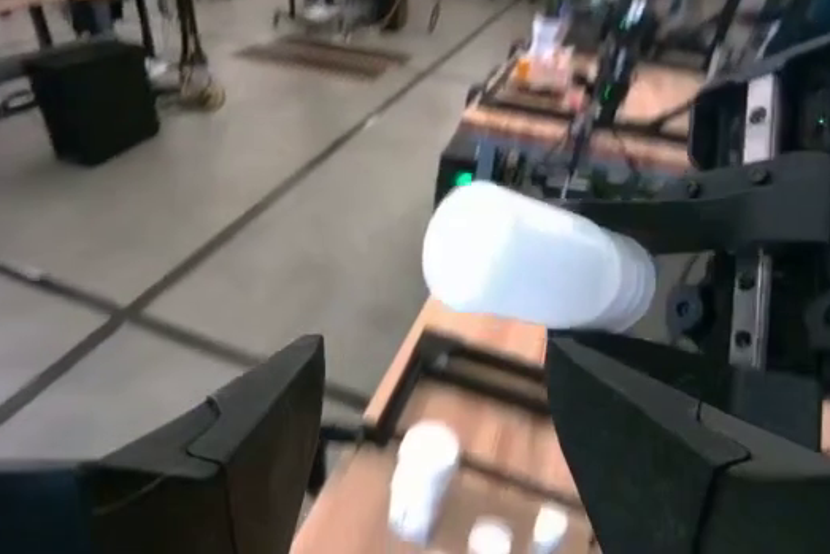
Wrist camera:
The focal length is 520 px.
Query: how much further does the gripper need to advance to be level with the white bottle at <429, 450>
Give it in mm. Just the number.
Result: 193
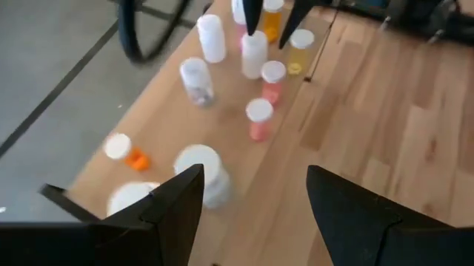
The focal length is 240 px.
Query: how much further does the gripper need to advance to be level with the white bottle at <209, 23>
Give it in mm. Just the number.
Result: 243
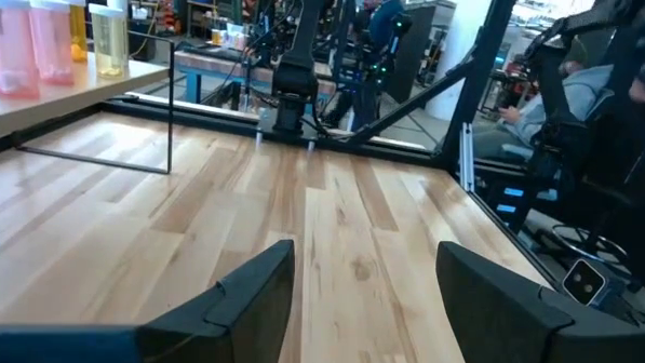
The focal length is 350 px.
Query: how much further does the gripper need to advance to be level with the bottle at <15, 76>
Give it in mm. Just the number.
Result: 147
